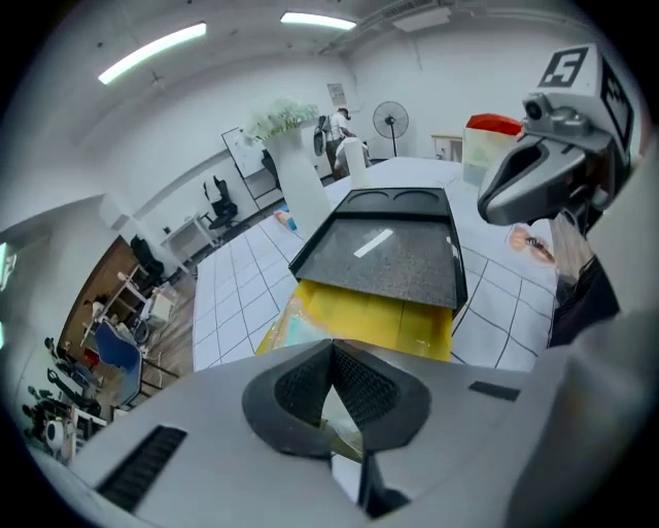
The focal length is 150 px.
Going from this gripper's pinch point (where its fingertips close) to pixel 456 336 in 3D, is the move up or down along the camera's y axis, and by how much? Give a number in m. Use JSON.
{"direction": "down", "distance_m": 0.037}

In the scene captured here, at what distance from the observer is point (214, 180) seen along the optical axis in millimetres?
2254

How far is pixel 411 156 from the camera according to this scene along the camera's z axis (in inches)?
116.63

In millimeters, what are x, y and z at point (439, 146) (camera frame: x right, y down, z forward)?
(2061, -2201, 2161)

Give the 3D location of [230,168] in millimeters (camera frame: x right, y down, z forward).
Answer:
(-1868, -1774, 2346)

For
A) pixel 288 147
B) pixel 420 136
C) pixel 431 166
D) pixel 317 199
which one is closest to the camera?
pixel 288 147

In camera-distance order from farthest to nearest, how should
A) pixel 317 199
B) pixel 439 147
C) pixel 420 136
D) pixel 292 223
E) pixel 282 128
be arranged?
1. pixel 420 136
2. pixel 439 147
3. pixel 292 223
4. pixel 317 199
5. pixel 282 128

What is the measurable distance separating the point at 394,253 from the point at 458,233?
200mm

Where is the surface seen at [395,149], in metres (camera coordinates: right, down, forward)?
(1.466, -2.548, 2.848)

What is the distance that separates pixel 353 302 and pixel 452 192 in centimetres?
47.2

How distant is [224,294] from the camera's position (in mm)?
329

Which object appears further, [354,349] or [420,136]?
[420,136]

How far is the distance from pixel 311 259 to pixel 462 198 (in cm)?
46.3

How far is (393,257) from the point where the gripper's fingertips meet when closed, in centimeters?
12.3

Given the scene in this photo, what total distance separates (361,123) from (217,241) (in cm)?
442.3

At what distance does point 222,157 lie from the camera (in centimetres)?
217.6

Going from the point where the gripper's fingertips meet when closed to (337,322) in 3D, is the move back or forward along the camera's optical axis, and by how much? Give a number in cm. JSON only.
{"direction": "forward", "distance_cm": 10.0}

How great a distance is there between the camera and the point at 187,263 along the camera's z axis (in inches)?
100.80

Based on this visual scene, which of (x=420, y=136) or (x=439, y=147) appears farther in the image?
(x=420, y=136)

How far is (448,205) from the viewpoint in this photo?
0.678 feet

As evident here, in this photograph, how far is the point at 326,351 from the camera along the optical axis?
0.094 m

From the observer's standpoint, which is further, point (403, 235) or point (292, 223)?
point (292, 223)

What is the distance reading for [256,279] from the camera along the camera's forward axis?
33.5cm

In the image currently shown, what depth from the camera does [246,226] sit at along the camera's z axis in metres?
2.799

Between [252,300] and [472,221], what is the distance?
0.512m

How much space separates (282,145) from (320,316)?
0.299 m

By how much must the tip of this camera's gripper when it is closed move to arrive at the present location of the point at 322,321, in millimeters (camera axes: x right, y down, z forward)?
(-18, 31, 107)
